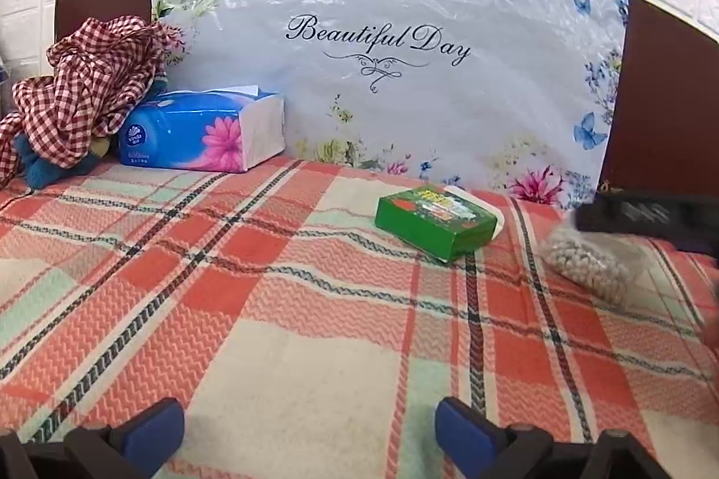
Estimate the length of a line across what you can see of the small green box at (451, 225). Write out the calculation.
Physical size ≈ 7.0 cm
Opposite edges: (393, 192), (485, 245)
Apparent size = √((485 - 393)² + (245 - 192)²) = 106 px
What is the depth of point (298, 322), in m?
0.197
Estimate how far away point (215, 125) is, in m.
0.331
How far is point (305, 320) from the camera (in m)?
0.199
